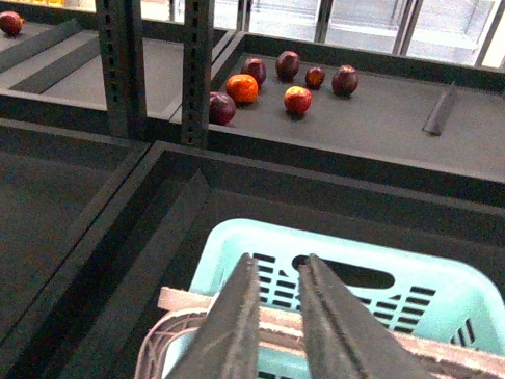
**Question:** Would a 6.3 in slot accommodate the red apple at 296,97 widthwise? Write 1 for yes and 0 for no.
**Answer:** 1

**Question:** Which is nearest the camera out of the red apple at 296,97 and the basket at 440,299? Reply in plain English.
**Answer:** Comparing how far the red apple at 296,97 and the basket at 440,299 are from the camera, the nearer is the basket.

